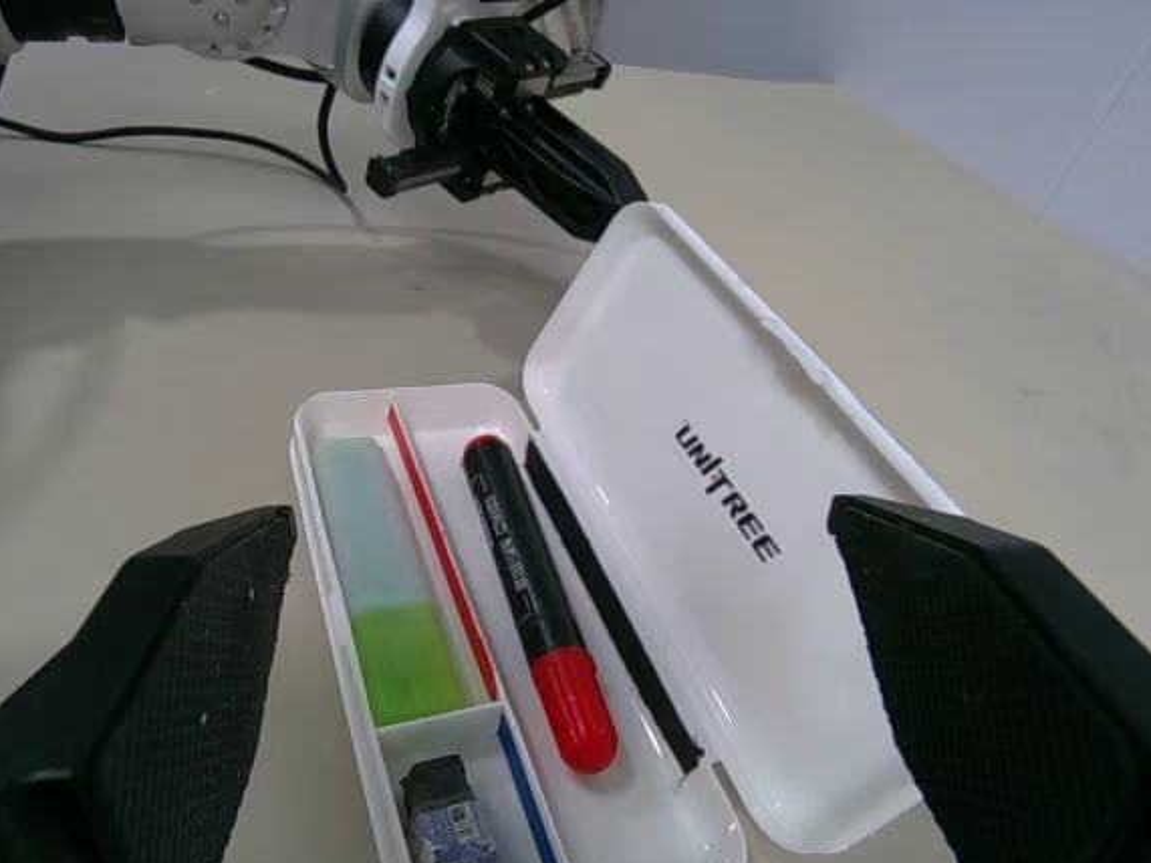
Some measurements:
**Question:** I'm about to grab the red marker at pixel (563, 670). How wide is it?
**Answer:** 0.017 meters

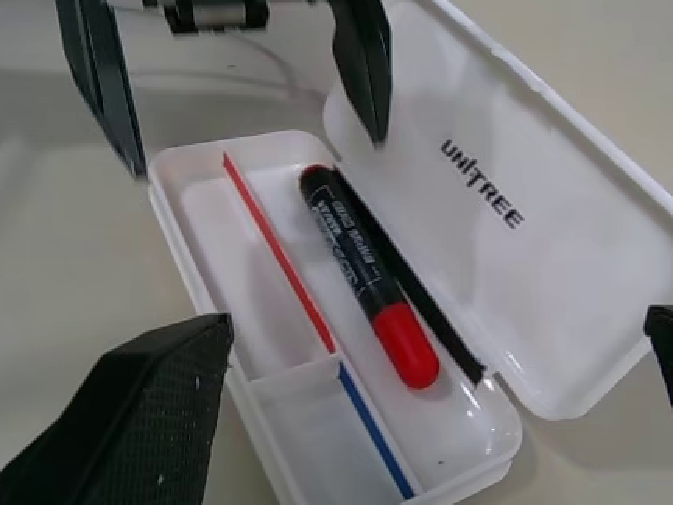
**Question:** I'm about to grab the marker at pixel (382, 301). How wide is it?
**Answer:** 0.017 meters

